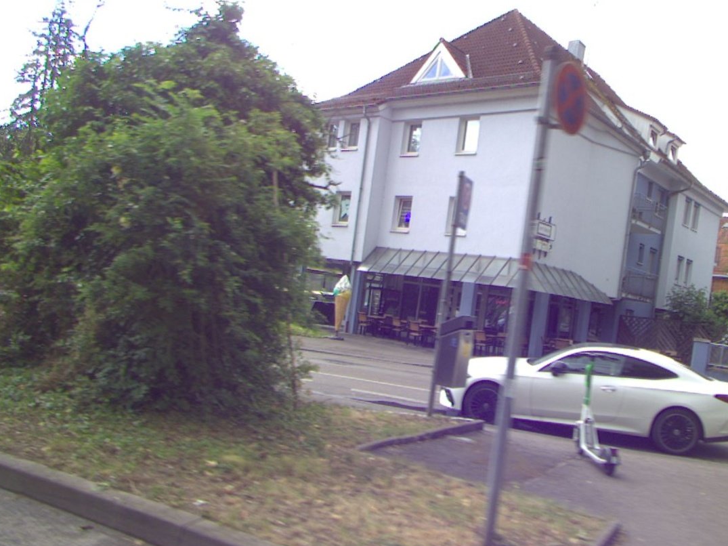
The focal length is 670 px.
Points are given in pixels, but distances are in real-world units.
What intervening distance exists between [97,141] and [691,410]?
825 centimetres

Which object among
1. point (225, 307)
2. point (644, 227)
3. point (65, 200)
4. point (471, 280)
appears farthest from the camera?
point (644, 227)

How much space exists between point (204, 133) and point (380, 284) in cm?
2332

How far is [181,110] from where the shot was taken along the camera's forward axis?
586cm

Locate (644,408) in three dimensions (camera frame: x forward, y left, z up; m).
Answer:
(9.38, -4.16, -1.93)

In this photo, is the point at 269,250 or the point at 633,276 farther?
the point at 633,276

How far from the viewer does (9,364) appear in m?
7.49

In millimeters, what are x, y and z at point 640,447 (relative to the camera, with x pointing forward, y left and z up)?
(9742, -4257, -2590)

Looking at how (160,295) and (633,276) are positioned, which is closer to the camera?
(160,295)

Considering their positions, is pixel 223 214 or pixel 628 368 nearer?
pixel 223 214

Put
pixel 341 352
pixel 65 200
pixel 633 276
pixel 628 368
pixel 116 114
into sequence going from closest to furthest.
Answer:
pixel 65 200, pixel 116 114, pixel 628 368, pixel 341 352, pixel 633 276

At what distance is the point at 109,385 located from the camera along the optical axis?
626 centimetres

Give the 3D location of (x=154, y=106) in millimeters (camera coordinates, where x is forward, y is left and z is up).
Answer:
(6930, 1995, 1537)

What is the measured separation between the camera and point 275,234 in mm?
6267

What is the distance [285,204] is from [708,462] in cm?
687

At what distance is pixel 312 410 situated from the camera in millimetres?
7678

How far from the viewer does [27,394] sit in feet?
21.1

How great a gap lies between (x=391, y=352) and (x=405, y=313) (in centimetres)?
760

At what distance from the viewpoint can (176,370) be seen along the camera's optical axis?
6438mm

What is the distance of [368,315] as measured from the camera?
2826cm

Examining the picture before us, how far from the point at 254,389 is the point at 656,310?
28.1 m

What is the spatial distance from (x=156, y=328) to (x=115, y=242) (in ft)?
2.50

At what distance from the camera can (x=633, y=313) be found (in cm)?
2938
